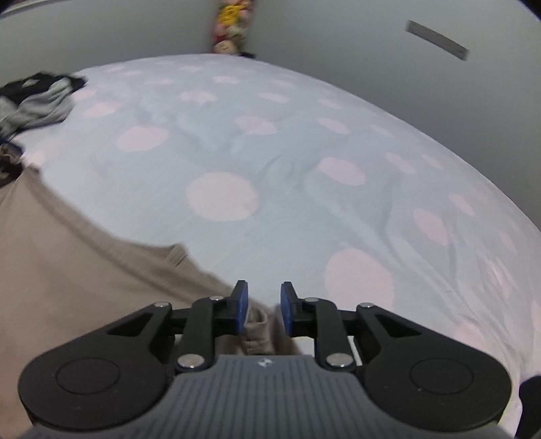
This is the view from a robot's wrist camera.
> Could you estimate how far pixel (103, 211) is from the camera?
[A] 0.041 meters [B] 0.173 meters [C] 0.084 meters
[B]
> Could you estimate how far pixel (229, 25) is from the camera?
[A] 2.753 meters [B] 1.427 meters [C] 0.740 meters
[B]
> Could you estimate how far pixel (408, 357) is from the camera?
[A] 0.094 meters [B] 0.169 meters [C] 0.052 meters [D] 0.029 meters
[C]
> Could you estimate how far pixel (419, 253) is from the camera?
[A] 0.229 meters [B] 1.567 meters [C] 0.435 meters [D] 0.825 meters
[A]
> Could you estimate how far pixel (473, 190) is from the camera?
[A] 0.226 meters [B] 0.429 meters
[B]
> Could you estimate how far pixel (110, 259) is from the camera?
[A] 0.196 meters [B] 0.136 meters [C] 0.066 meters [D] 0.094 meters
[B]
